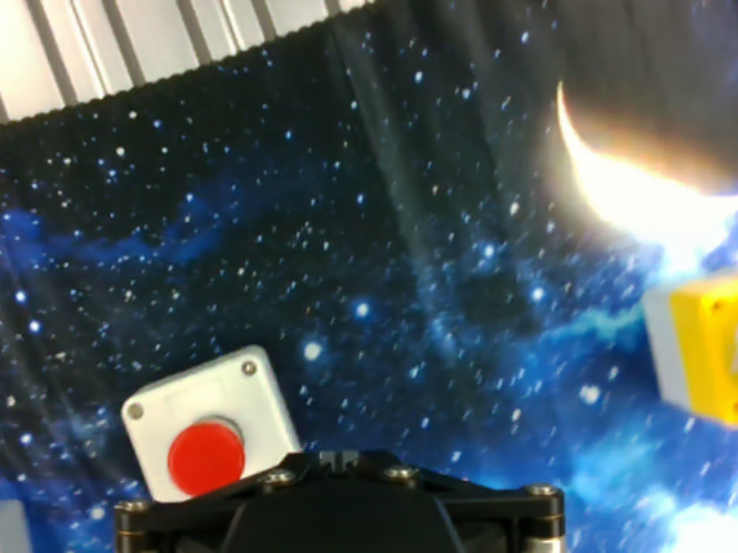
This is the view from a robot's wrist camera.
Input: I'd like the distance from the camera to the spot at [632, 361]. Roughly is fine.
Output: 0.42 metres
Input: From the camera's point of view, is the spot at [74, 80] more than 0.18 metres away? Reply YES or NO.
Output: YES
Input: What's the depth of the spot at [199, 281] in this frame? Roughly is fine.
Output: 0.40 metres
